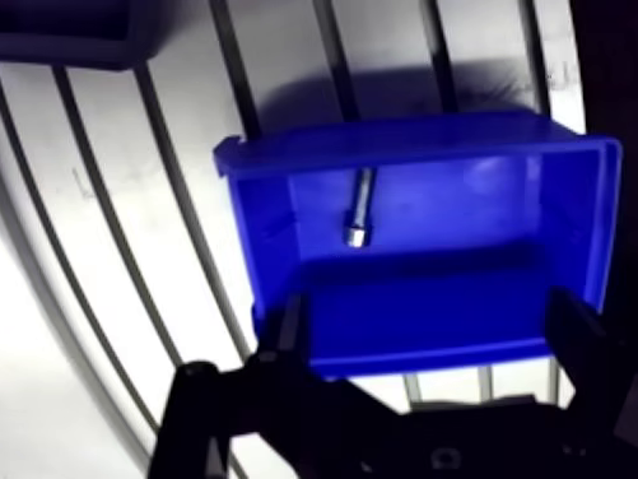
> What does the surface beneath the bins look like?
It is a pale, whitish surface with long dark grooves or stripes running across it.
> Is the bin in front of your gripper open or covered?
It is open at the top, with no lid on it.
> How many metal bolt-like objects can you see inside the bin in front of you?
There is one.
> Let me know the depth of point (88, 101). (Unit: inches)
Close to 9.6 in.
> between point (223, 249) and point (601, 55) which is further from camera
The farther one is point (601, 55).
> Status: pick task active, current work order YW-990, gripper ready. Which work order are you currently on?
I'm on work order YW-990.
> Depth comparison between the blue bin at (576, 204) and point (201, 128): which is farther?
I think point (201, 128).
